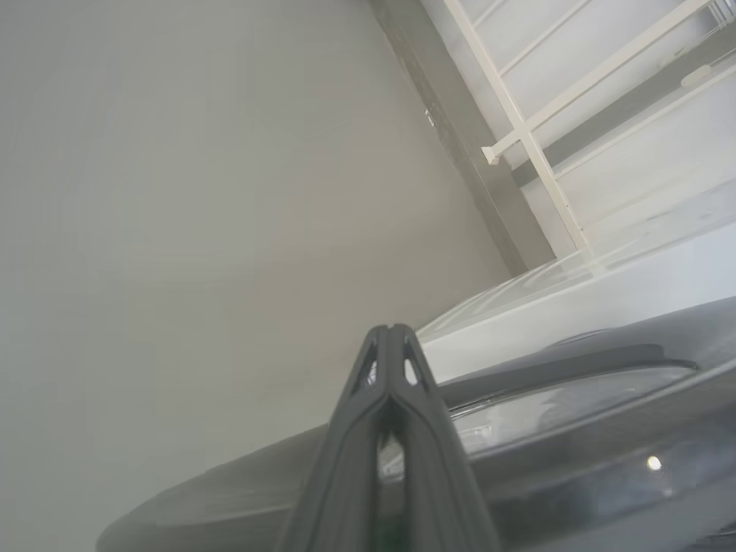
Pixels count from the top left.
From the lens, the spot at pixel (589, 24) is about 812 mm away.
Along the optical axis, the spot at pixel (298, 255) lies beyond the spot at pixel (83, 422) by 303 mm.
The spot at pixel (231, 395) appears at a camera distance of 628 mm.
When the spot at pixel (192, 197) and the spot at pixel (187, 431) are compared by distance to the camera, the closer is the spot at pixel (187, 431).
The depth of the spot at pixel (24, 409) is 473 mm.
